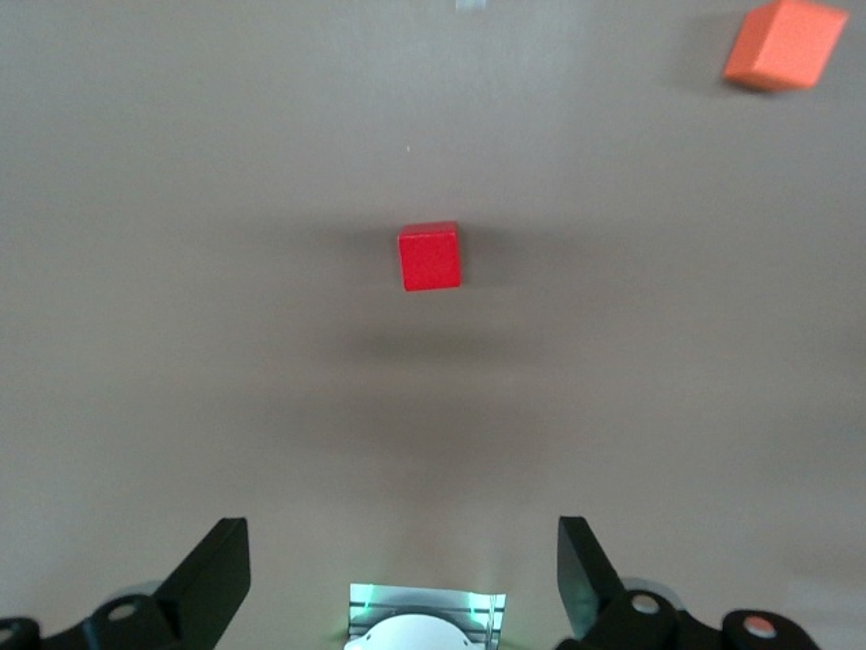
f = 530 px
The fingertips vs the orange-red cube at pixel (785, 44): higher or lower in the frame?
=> Lower.
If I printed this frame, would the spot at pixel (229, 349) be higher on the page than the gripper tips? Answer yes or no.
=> Yes.
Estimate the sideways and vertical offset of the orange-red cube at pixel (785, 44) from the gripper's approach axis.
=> 26.6 cm right, 25.3 cm up.
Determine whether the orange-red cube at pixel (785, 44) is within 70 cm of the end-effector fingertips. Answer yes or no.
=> Yes.
